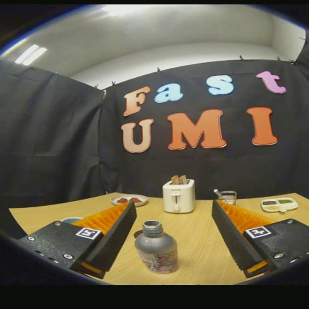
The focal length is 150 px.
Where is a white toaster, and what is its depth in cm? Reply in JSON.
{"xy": [178, 195], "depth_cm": 61.0}
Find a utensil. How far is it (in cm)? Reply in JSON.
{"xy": [222, 195], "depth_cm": 65.2}
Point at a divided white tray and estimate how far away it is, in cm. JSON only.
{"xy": [279, 204], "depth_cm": 51.1}
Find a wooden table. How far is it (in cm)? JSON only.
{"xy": [200, 246], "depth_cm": 33.5}
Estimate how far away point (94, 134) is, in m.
1.180
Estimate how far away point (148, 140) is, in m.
1.065
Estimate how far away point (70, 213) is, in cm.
53.5
